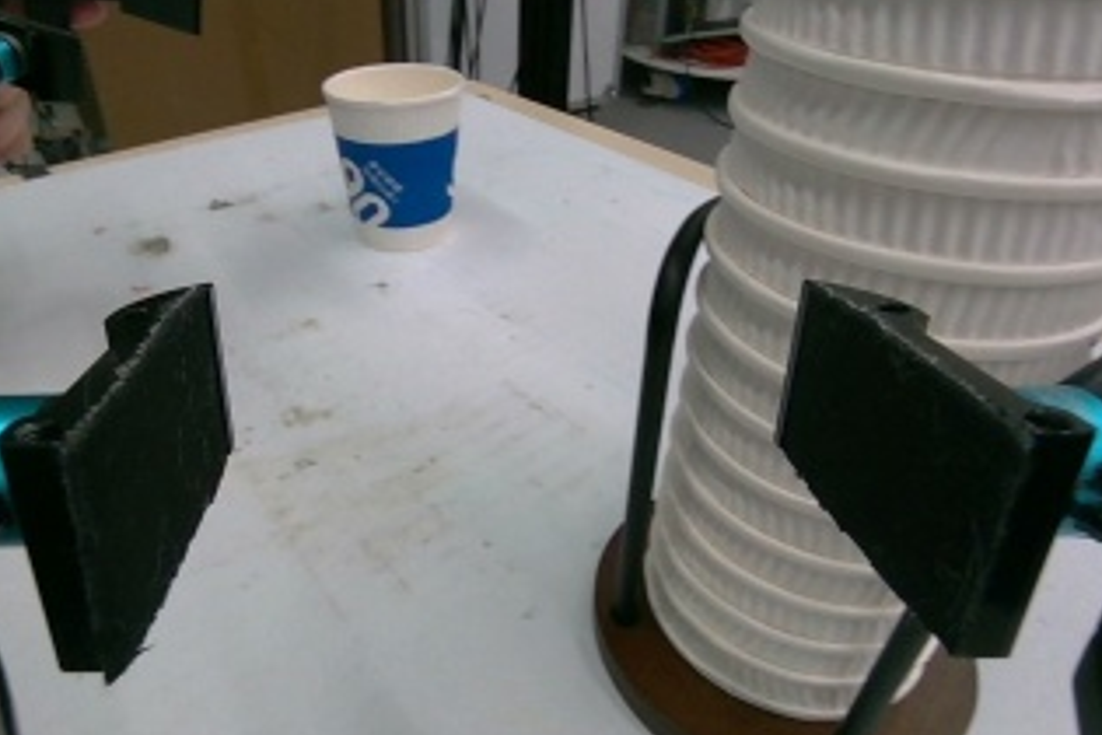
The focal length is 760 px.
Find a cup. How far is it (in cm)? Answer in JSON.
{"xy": [414, 166], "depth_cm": 42.4}
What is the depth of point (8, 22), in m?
0.25
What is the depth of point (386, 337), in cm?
38.1
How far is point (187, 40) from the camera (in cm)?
182.5
